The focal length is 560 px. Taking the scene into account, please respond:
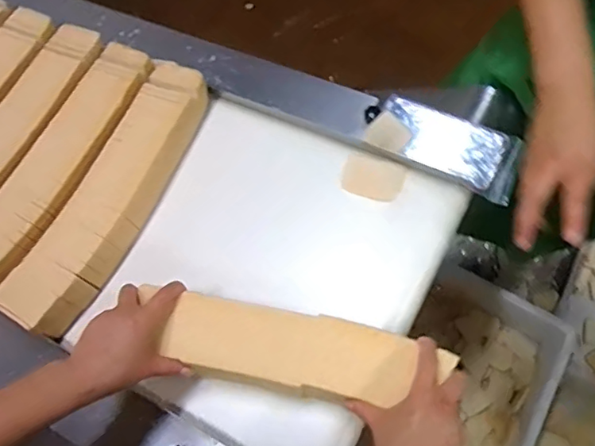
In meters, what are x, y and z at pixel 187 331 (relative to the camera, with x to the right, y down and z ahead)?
(-0.116, 0.114, 0.588)

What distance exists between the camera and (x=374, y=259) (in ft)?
2.251

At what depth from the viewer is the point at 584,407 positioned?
1.345 meters

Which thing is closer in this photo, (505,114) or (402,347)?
(402,347)

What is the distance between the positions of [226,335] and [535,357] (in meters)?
0.925

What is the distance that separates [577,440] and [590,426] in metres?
0.048

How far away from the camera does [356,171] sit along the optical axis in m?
0.719

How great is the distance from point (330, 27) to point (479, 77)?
4.765 feet

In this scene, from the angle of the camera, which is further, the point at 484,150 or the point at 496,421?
the point at 496,421

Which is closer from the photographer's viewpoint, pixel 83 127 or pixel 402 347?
pixel 402 347

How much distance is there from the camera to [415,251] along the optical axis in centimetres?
67.8

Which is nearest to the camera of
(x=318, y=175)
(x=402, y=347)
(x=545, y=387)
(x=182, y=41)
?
(x=402, y=347)

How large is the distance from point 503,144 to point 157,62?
1.567 feet

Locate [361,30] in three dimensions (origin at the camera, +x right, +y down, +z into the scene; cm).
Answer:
(24.2, -73.2, 210.7)

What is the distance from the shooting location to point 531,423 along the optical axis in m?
1.187

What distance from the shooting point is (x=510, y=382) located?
4.116 feet

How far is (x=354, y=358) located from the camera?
1.866 feet

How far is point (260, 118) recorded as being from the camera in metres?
0.764

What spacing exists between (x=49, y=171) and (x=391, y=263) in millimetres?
455

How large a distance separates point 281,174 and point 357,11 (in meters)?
1.543

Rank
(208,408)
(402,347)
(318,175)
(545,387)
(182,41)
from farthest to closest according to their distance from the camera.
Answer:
(545,387), (182,41), (318,175), (208,408), (402,347)

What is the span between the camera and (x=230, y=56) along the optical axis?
33.01 inches

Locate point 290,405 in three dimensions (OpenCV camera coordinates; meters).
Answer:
(-0.008, 0.204, 0.623)
